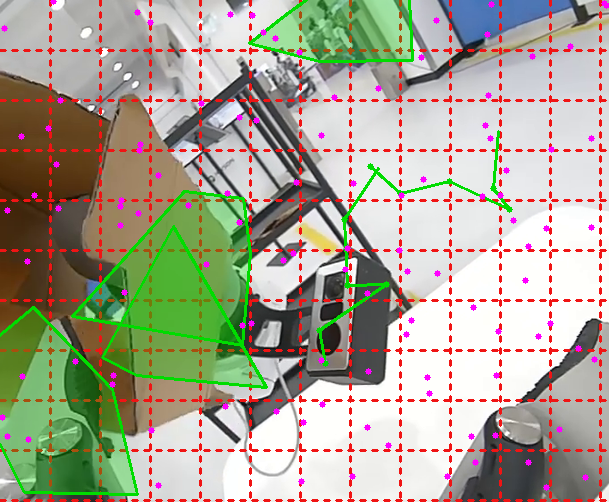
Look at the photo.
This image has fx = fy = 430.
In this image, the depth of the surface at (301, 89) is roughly 17.8 ft.
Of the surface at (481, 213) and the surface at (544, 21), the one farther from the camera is the surface at (544, 21).
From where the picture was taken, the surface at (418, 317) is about 1.9 ft away.
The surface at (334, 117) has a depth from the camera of 16.5 ft.
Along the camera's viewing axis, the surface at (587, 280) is 1.5 ft out.
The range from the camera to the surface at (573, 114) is 7.1 ft.
